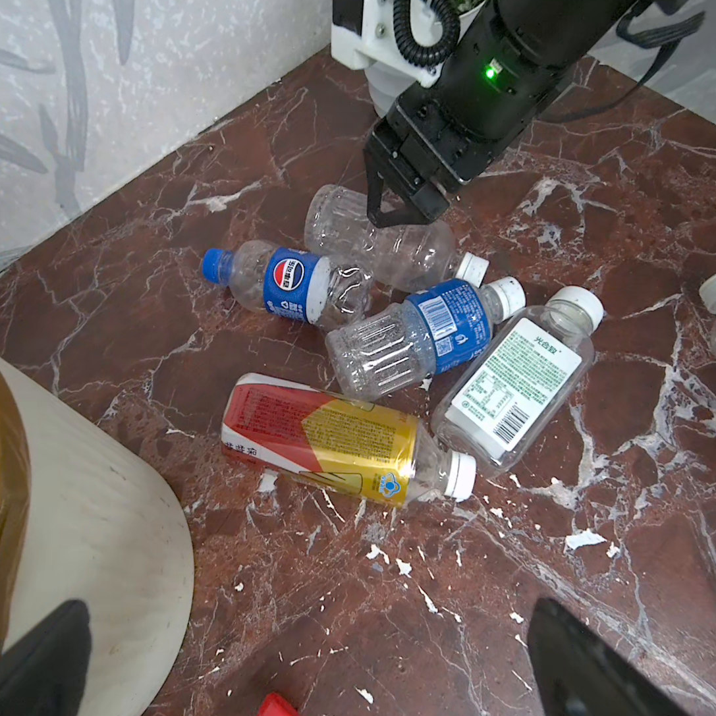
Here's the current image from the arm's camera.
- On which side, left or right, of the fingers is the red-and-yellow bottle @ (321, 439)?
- Going by the photo, right.
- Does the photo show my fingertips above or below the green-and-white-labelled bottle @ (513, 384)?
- The fingertips appear below the green-and-white-labelled bottle @ (513, 384) in the photo.
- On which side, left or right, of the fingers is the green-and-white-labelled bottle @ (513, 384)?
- Going by the photo, right.
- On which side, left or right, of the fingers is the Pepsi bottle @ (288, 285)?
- Going by the photo, left.
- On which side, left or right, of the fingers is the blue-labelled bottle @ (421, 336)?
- Going by the photo, right.
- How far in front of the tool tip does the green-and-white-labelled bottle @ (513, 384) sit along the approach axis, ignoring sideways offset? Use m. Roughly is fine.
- 0.23 m along the approach axis.
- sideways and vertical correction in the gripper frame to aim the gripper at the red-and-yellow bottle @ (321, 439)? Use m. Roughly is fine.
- To center the red-and-yellow bottle @ (321, 439) on the tool axis, the gripper moves 0.01 m right and 0.09 m down.
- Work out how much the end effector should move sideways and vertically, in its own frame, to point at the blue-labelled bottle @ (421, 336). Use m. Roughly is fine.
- The alignment correction needed for the blue-labelled bottle @ (421, 336) in gripper coordinates is 0.09 m right and 0.04 m down.
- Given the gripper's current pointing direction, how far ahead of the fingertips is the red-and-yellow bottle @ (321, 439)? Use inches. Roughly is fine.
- That'd be 8 in.
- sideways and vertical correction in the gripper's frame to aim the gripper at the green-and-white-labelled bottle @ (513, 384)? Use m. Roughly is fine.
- Move the gripper 0.16 m right and 0.07 m down.
